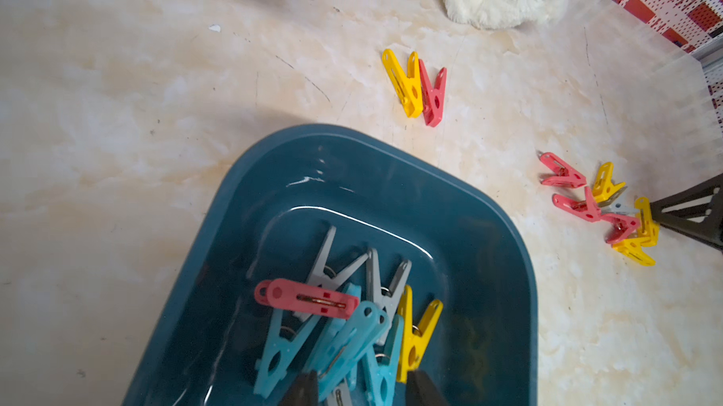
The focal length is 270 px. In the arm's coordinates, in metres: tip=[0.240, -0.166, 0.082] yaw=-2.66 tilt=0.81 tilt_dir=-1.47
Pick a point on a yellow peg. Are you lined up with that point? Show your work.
Yellow peg: pixel (606, 190)
Spot straight below the gripper: (323, 361)
Error right in the picture ≈ 0.310 m
Error up in the picture ≈ 0.144 m
Picture right, in the arm's axes = (cos(yaw), sin(yaw)) = (cos(-2.66), sin(-2.66)) = (-0.886, -0.463)
Picture up, in the arm's axes = (-sin(yaw), cos(yaw)) = (0.463, -0.886)
Move = error right × picture right + error up × picture up = 0.310 × (-0.886, -0.463) + 0.144 × (0.463, -0.886) = (-0.208, -0.271) m
Goal = tip + move = (0.240, -0.166) + (-0.208, -0.271) = (0.032, -0.437) m
Length of the move = √((-0.208)² + (-0.271)²) = 0.342 m
Lined up (within 0.02 m)? 0.342 ≥ 0.02, so no
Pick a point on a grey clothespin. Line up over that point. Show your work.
Grey clothespin: pixel (386, 301)
Spot straight below the gripper: (323, 361)
Error right in the picture ≈ 0.039 m
Error up in the picture ≈ 0.030 m
Picture right, in the arm's axes = (cos(yaw), sin(yaw)) = (cos(-2.66), sin(-2.66)) = (-0.886, -0.463)
Picture up, in the arm's axes = (-sin(yaw), cos(yaw)) = (0.463, -0.886)
Move = error right × picture right + error up × picture up = 0.039 × (-0.886, -0.463) + 0.030 × (0.463, -0.886) = (-0.021, -0.045) m
Goal = tip + move = (0.240, -0.166) + (-0.021, -0.045) = (0.219, -0.211) m
Length of the move = √((-0.021)² + (-0.045)²) = 0.050 m
Lined up before the move (within 0.02 m)? 0.050 ≥ 0.02, so no
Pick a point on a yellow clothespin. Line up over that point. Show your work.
Yellow clothespin: pixel (407, 85)
Spot straight below the gripper: (323, 361)
Error right in the picture ≈ 0.062 m
Error up in the picture ≈ 0.189 m
Picture right, in the arm's axes = (cos(yaw), sin(yaw)) = (cos(-2.66), sin(-2.66)) = (-0.886, -0.463)
Picture up, in the arm's axes = (-sin(yaw), cos(yaw)) = (0.463, -0.886)
Move = error right × picture right + error up × picture up = 0.062 × (-0.886, -0.463) + 0.189 × (0.463, -0.886) = (0.033, -0.196) m
Goal = tip + move = (0.240, -0.166) + (0.033, -0.196) = (0.273, -0.362) m
Length of the move = √(0.033² + (-0.196)²) = 0.199 m
Lined up before the move (within 0.02 m)? 0.199 ≥ 0.02, so no
